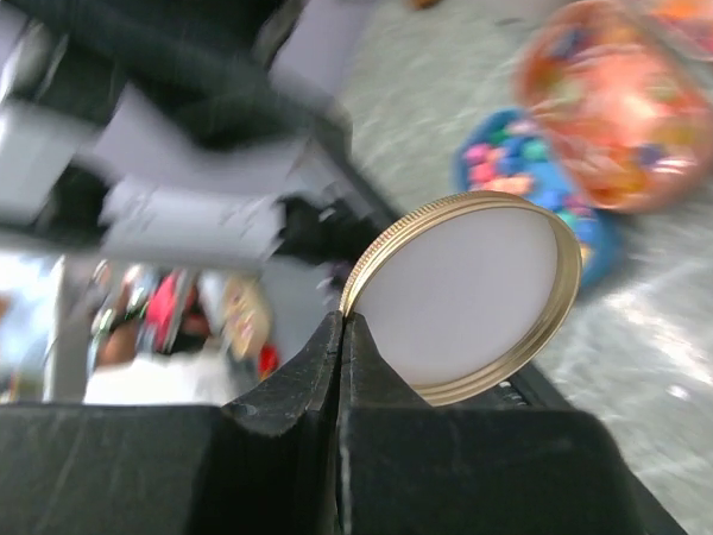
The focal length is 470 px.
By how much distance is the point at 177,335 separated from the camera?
1.558 metres

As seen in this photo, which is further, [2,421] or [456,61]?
[456,61]

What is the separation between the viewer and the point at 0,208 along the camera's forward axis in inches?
16.76

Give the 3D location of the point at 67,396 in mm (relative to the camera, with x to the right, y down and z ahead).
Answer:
(-577, 257, 931)

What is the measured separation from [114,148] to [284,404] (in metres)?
0.812

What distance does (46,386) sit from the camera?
2.937 feet

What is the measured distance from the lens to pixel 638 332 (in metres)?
0.370

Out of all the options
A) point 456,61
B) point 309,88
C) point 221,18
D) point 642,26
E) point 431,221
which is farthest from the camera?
point 309,88

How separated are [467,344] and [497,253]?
0.038 m

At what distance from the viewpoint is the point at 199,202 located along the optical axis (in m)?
0.559

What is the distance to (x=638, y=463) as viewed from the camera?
14.18 inches

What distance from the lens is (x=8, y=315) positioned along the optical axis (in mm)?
1459

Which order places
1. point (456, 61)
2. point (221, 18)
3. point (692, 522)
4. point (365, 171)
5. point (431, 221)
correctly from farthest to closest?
point (365, 171) > point (456, 61) > point (692, 522) > point (221, 18) > point (431, 221)

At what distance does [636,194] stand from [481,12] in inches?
12.41

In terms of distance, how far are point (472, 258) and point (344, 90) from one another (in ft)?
2.358

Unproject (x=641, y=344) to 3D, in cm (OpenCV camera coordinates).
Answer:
(22.7, 6.1, 36.7)

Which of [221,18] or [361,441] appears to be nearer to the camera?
[361,441]

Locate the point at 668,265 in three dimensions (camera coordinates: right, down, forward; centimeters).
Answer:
(24.2, -0.1, 35.7)

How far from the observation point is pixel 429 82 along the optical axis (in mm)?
614

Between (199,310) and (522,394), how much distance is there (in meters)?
1.225

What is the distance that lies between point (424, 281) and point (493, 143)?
1.257ft

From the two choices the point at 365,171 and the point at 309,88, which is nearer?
the point at 365,171

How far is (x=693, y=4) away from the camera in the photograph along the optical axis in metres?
0.348
